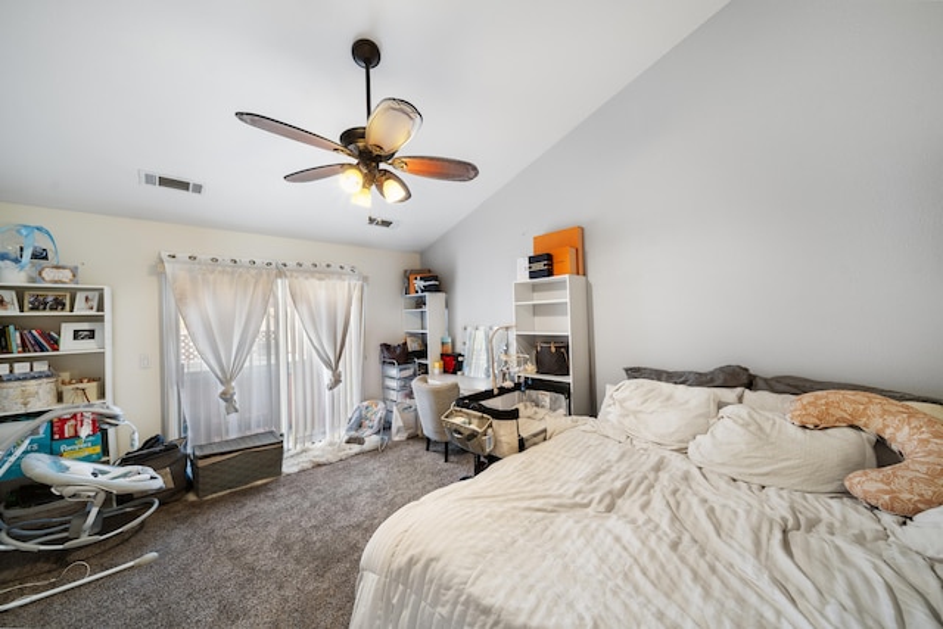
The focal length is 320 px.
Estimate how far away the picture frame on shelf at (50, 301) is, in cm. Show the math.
Opposite edges: (23, 301), (71, 301)
True span ≈ 36.6 cm
Span in the image = 71 - 23 = 48 px
Distance = focal length * true span / span in the image = 320 * 36.6 / 48 = 244.0 cm
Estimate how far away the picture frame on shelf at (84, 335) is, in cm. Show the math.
Opposite edges: (59, 337), (104, 336)
True span ≈ 35.3 cm
Span in the image = sqrt((104 - 59)^2 + (337 - 336)^2) = 45 px
Distance = focal length * true span / span in the image = 320 * 35.3 / 45 = 251.0 cm
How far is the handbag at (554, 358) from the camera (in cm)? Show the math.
Opposite edges: (552, 341), (552, 375)
True span ≈ 30.0 cm
Span in the image = 375 - 341 = 34 px
Distance = focal length * true span / span in the image = 320 * 30.0 / 34 = 282.4 cm
